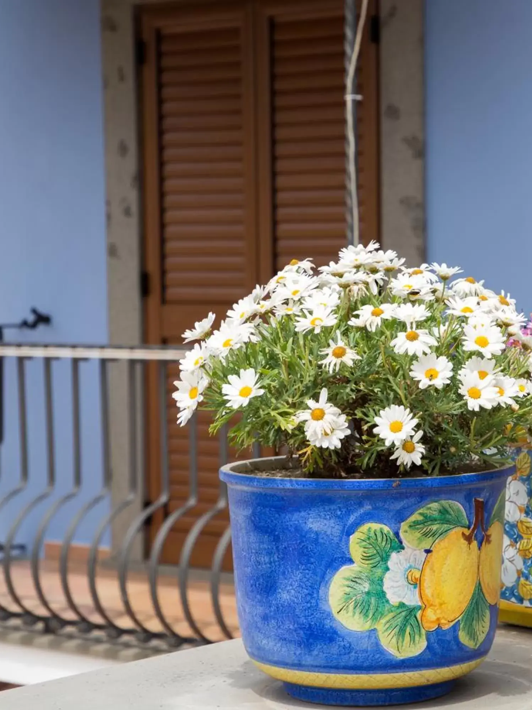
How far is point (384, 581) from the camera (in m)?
1.283
